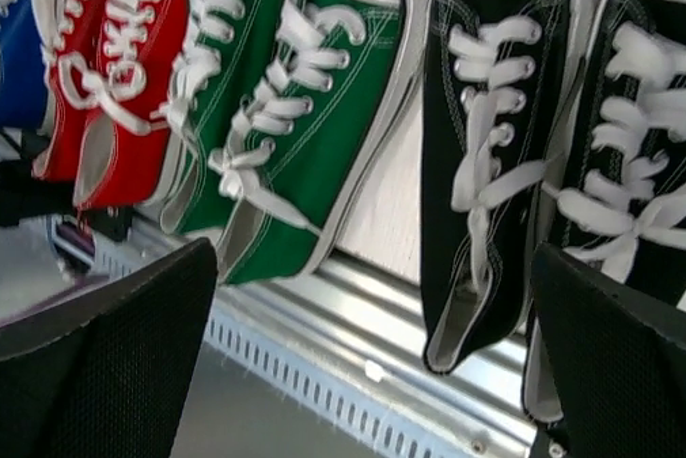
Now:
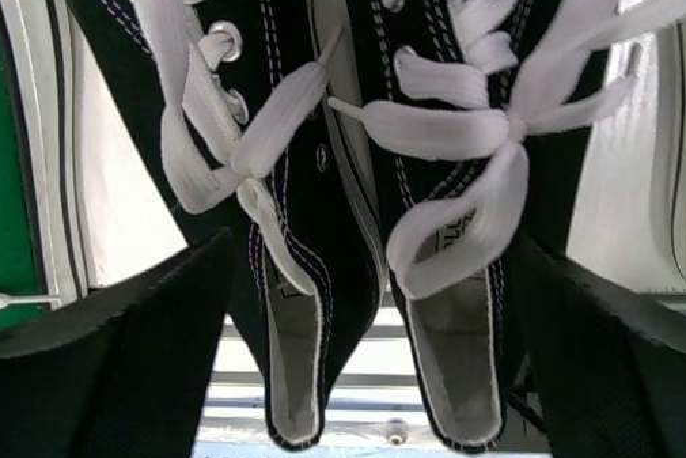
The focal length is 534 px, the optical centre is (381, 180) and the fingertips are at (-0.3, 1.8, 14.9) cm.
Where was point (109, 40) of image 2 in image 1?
[437, 111]
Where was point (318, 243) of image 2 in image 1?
[502, 257]
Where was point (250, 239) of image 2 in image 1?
[463, 243]
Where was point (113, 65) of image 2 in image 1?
[432, 123]
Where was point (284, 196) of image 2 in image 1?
[497, 223]
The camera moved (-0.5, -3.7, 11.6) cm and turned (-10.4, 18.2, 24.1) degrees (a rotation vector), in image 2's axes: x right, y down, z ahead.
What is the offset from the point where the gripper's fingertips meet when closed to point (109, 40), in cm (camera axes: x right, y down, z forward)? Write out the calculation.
Same point in image 1: (437, 111)
Lens distortion: small
Corrected for the turn = (437, 111) rotated by (10.4, -18.2, -24.1) degrees = (211, 26)
Parallax in x = 211 - 109 = 102 px
Pixels from centre = 211 - 381 = -170 px
Depth = (focal length * move right - pixels from centre * move ahead) / parallax = (534 * (-0.5) - (-170) * 11.6) / 102 = (-267 - (-1972)) / 102 = 1705 / 102 = 16.7 cm
Right of the camera = (x - centre x) * depth / focal length = (109 - 381) * 16.7 / 534 = -8.5 cm
Down from the camera = (y - centre y) * depth / focal length = (40 - 180) * 16.7 / 534 = -4.4 cm
From the fingertips = (right, down, depth) - fingertips = (-8.5, -4.4, 16.7) - (-0.3, 1.8, 14.9) = (-8.2, -6.2, 1.8) cm
Between the fingers? no
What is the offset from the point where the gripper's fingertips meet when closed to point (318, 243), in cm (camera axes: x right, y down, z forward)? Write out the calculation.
Same point in image 1: (502, 257)
Lens distortion: small
Corrected for the turn = (502, 257) rotated by (10.4, -18.2, -24.1) degrees = (335, 141)
Parallax in y = 141 - 243 = -102 px
Pixels from centre = 141 - 180 = -39 px
Depth = (focal length * move down - pixels from centre * move ahead) / parallax = (534 * (-3.7) - (-39) * 11.6) / (-102) = (-1975.8 - (-452.4)) / (-102) = -1523.4 / (-102) = 14.9 cm
Right of the camera = (x - centre x) * depth / focal length = (318 - 381) * 14.9 / 534 = -1.8 cm
Down from the camera = (y - centre y) * depth / focal length = (243 - 180) * 14.9 / 534 = 1.8 cm
From the fingertips = (right, down, depth) - fingertips = (-1.8, 1.8, 14.9) - (-0.3, 1.8, 14.9) = (-1.5, 0.0, 0.0) cm
Between the fingers? yes
